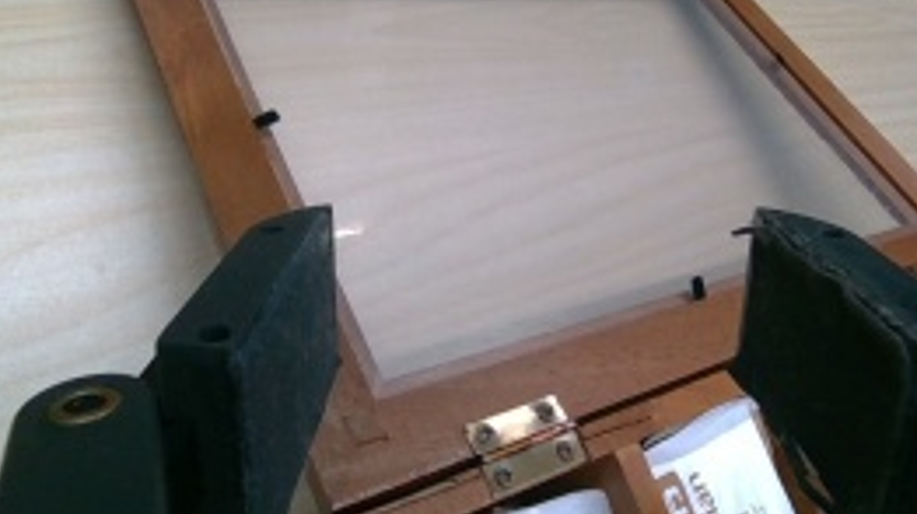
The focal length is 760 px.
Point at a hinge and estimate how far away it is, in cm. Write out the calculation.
Pixel: (523, 438)
Opposite edges: (511, 409), (541, 480)
Span in pixels = sqrt((541 - 511)^2 + (480 - 409)^2) = 77 px
Real span: about 1.5 cm
Depth = focal length * real span / span in pixels = 760 * 1.5 / 77 = 14.8 cm
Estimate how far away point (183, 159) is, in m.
0.210
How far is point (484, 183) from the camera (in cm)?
25.1
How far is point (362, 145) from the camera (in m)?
0.238
